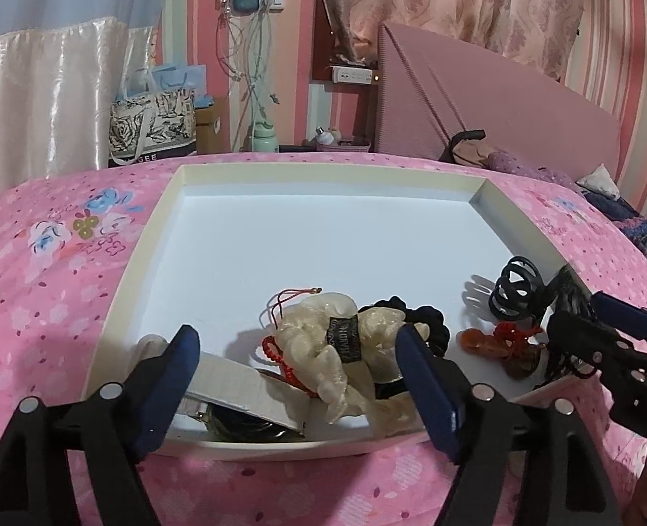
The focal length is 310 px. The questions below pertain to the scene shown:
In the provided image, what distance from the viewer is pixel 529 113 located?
3.498ft

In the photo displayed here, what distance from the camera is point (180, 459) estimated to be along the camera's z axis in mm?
109

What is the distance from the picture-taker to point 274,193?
0.283 metres

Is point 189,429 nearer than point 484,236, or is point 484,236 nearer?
point 189,429

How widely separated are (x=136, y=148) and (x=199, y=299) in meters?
0.576

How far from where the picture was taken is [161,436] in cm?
6.9

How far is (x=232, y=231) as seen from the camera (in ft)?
0.781

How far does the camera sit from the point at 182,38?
30.08 inches

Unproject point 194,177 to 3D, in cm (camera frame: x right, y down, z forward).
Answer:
(-11.7, -7.8, 26.1)

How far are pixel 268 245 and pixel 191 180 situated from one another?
106 mm

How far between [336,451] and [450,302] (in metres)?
0.134

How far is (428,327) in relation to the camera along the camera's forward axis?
0.479 ft

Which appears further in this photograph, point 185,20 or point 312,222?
point 185,20

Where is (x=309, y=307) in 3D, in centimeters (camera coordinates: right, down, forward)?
(-0.6, 2.0, 14.5)

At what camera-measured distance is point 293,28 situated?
0.829m

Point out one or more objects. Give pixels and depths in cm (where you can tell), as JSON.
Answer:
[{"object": "red cord bracelet", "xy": [278, 357]}, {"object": "black scrunchie", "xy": [423, 314], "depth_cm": 16.3}, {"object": "cream scrunchie", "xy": [337, 347], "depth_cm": 13.3}, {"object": "shallow white tray", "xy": [155, 236], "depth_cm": 19.3}]

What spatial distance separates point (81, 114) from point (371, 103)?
0.953 m

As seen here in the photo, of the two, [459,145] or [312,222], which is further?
[459,145]
